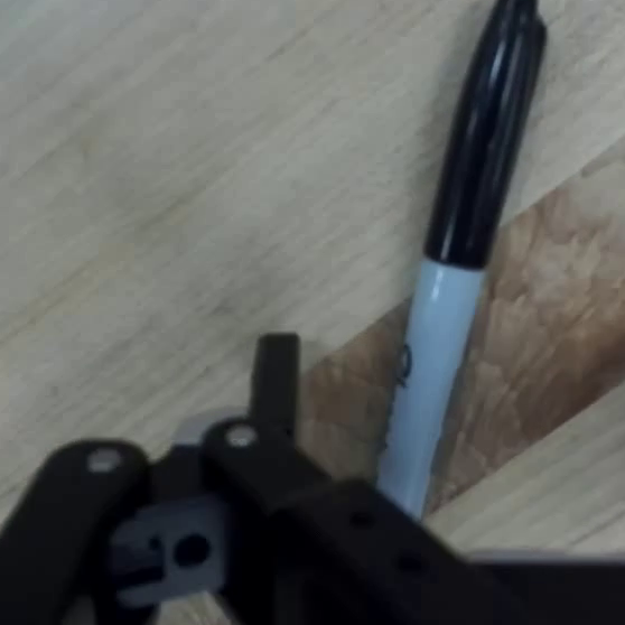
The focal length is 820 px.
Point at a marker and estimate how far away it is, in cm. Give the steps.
Pixel: (497, 90)
Edges: (426, 242), (489, 257)
Size in pixels = √((489 - 426)² + (257 - 242)²) = 65 px
Actual size ≈ 1.2 cm
Depth = focal length × actual size / size in pixels = 820 × 1.2 / 65 = 15.1 cm
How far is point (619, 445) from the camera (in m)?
0.175
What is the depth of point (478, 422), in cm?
17.4
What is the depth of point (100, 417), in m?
0.172
